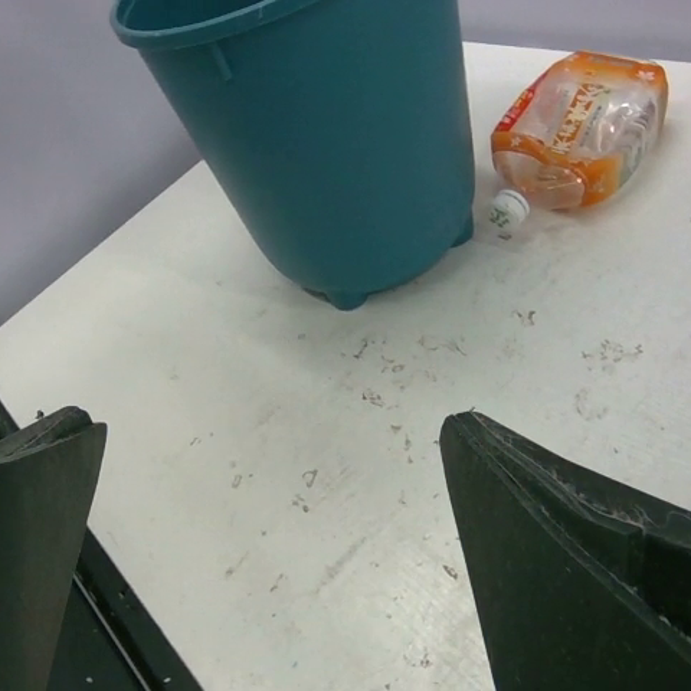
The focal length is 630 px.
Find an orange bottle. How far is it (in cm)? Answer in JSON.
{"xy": [576, 133], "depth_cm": 52.4}
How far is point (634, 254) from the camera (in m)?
0.483
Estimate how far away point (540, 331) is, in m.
0.469
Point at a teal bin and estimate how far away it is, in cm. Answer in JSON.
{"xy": [314, 85], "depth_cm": 38.0}
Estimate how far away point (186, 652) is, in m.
0.409
